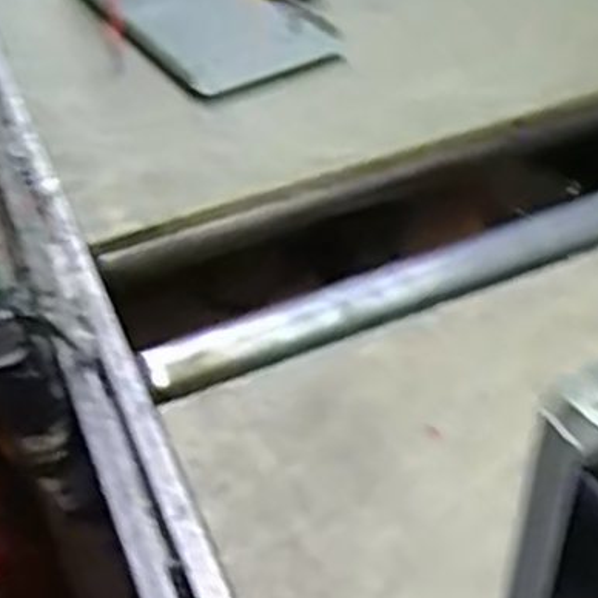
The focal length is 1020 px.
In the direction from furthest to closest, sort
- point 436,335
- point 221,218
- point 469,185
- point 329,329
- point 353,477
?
point 469,185, point 221,218, point 329,329, point 436,335, point 353,477

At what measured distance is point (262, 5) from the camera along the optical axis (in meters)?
0.97

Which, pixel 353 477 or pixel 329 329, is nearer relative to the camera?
pixel 353 477

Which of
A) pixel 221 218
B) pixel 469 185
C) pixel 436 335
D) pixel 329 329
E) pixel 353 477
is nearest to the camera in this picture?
pixel 353 477

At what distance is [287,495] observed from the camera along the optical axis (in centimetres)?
56.2

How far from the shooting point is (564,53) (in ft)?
3.02

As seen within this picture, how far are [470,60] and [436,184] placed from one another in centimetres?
13.4

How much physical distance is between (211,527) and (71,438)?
0.16 metres

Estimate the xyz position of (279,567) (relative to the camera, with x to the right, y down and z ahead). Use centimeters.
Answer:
(-0.9, 13.5, 52.8)

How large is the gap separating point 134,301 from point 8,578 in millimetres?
322

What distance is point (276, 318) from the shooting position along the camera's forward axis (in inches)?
27.57

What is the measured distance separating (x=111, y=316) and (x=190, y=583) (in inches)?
8.41

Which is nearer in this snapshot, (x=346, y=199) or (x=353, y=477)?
(x=353, y=477)

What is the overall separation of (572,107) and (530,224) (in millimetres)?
192

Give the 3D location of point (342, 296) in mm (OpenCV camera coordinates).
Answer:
(31, -2, 709)

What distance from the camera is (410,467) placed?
0.57 metres

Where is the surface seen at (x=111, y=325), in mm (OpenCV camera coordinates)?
(-123, 17, 678)

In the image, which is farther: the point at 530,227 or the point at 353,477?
the point at 530,227

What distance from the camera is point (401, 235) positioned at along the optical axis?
35.94 inches

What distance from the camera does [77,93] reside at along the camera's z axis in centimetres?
95.5

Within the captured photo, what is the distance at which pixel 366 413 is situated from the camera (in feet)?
1.98

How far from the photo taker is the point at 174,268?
0.80 meters

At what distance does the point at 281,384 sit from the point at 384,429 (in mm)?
74
